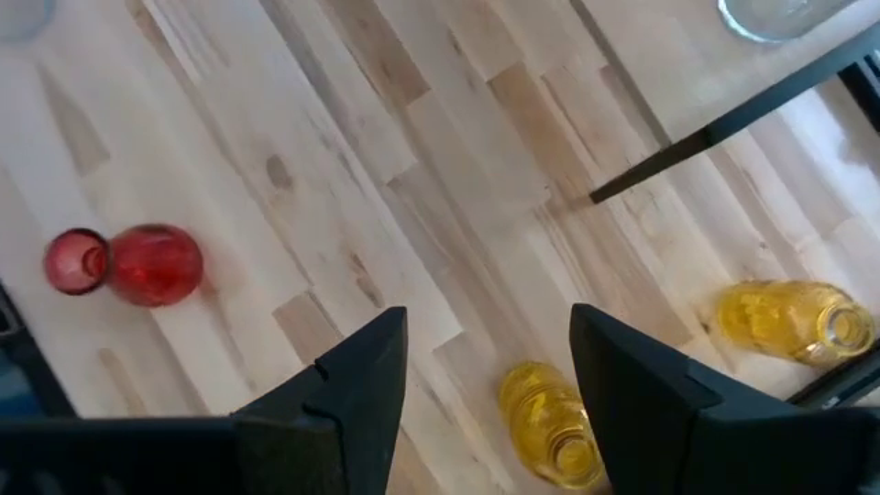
The true width of the red vase is 50 millimetres.
